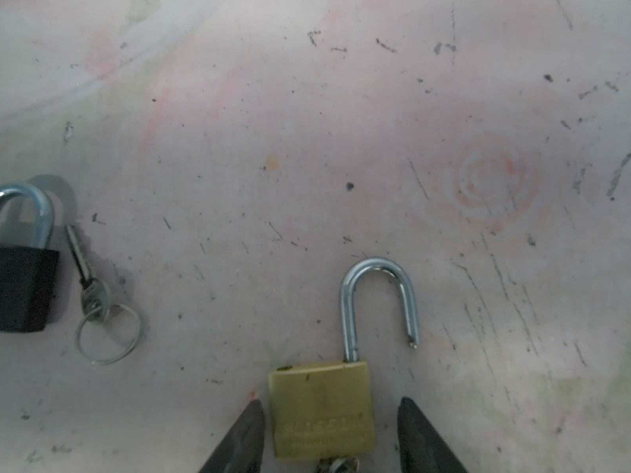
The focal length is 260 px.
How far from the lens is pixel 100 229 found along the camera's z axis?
11.2 centimetres

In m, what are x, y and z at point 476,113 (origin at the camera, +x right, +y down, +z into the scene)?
(0.068, -0.048, 0.112)

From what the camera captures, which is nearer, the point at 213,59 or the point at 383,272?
the point at 383,272

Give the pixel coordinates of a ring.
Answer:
[109,335]

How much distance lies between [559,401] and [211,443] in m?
0.131

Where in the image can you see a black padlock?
(5, 286)

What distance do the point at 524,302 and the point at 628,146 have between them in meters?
0.076

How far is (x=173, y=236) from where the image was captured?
11.0cm

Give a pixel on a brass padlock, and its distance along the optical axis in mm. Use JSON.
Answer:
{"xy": [321, 409], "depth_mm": 86}

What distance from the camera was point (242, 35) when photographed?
0.124m

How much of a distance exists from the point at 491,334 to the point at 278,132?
4.48 inches

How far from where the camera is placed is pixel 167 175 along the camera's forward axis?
114mm

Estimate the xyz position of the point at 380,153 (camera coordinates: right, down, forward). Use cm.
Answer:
(2.7, -3.1, 11.1)

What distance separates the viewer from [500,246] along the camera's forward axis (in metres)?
0.102

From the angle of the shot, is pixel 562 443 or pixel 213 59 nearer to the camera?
pixel 562 443

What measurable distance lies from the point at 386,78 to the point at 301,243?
0.076m

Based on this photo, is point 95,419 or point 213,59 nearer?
point 95,419

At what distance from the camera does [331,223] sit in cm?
10.7

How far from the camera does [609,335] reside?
94 mm

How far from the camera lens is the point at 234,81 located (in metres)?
0.120

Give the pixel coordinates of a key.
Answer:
[336,465]
